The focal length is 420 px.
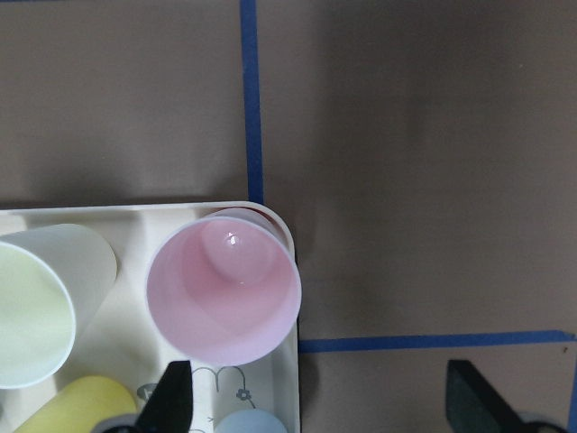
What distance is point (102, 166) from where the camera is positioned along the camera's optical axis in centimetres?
27.3

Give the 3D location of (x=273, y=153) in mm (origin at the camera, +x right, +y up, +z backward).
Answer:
(-11, 42, -275)

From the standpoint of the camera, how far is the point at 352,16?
260 millimetres

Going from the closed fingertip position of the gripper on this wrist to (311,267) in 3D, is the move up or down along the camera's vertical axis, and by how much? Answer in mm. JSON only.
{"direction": "up", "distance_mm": 23}

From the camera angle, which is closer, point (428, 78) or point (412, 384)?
point (428, 78)

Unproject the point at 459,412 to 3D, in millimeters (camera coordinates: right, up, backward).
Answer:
(55, -63, -135)

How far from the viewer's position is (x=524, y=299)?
302mm

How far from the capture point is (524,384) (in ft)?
1.038

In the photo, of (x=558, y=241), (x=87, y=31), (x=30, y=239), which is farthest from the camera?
(x=558, y=241)

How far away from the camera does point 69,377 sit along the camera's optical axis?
0.984 feet

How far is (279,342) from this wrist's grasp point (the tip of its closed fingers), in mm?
57

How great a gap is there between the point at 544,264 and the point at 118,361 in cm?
31.3

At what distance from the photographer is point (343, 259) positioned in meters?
0.292

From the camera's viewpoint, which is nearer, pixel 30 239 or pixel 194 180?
pixel 30 239

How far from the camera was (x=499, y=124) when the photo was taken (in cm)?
27.6

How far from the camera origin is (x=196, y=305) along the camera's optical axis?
25.0cm

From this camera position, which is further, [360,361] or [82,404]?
[360,361]

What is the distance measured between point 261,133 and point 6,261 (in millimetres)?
169

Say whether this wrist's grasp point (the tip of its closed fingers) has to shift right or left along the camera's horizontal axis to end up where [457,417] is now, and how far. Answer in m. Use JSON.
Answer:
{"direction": "right", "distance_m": 0.042}

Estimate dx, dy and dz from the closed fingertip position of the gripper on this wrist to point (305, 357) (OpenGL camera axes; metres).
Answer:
(-0.002, -0.045, -0.146)

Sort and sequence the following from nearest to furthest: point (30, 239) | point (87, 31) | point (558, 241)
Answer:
1. point (30, 239)
2. point (87, 31)
3. point (558, 241)

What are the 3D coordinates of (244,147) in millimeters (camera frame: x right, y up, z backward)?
(-30, 46, -274)

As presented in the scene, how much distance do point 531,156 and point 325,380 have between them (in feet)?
0.701

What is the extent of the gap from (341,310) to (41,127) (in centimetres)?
23.4

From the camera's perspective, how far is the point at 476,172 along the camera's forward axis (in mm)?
282

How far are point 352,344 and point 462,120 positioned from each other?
173 mm

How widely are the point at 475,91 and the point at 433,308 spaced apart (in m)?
0.151
